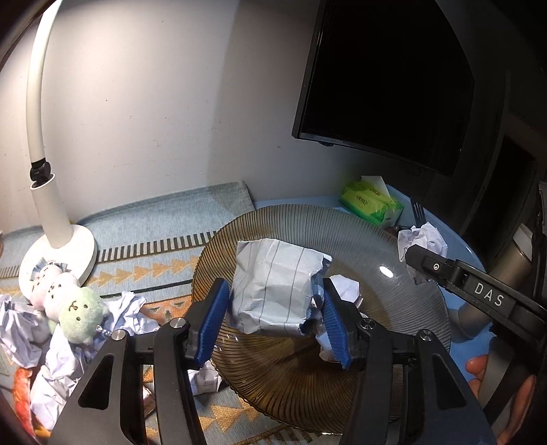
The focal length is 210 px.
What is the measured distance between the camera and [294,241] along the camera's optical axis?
278 mm

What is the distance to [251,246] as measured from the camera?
4.58 inches

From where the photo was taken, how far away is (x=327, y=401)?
14.1 centimetres

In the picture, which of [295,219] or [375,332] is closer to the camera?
[375,332]

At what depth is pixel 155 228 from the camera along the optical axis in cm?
29.8

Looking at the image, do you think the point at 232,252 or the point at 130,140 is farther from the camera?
the point at 130,140

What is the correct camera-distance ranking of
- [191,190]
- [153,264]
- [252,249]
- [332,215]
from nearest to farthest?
[252,249], [153,264], [332,215], [191,190]

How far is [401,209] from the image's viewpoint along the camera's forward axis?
438mm

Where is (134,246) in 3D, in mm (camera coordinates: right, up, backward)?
(-197, -26, -257)

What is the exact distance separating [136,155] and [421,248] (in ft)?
1.233

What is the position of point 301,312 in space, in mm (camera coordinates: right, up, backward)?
(14, -40, -95)

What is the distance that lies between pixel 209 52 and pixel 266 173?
251 mm

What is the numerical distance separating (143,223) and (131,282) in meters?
0.122

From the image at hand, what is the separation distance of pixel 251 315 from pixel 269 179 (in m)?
0.345

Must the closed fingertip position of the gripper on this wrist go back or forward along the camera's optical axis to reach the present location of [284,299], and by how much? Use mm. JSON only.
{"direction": "back", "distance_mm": 34}

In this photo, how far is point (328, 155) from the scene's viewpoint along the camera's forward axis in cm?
44.1

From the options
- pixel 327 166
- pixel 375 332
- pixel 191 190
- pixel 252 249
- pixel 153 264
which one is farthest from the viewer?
pixel 327 166

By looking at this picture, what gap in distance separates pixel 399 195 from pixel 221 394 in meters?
0.525

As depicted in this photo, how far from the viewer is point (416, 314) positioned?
0.620 feet

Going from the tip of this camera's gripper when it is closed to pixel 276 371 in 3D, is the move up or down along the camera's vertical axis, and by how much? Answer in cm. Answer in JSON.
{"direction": "down", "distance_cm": 9.9}

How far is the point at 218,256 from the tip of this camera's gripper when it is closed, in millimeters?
83

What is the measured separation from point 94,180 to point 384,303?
1.529ft

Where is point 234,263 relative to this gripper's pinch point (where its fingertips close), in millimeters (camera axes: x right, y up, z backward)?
(-38, -1, -81)

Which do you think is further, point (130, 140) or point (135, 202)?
point (135, 202)

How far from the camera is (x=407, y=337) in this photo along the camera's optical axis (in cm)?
6.6

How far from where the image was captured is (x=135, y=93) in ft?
0.677

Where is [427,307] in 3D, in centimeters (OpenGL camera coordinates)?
(18.2, -9.2, -18.1)
